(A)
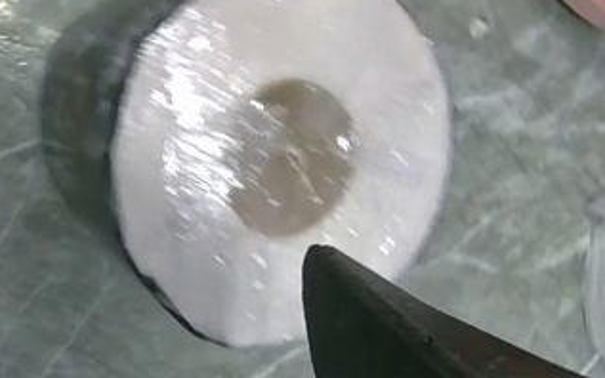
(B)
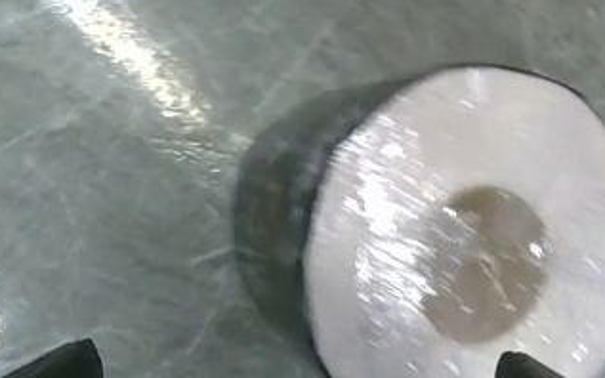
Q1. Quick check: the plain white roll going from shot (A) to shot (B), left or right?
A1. right

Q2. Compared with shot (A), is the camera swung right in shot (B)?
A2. no

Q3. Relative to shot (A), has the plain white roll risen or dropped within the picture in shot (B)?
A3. dropped

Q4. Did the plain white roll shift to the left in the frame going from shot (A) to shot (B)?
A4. no

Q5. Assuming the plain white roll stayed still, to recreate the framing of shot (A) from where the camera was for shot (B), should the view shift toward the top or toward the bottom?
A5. toward the bottom

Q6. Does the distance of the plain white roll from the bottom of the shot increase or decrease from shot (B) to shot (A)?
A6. increase

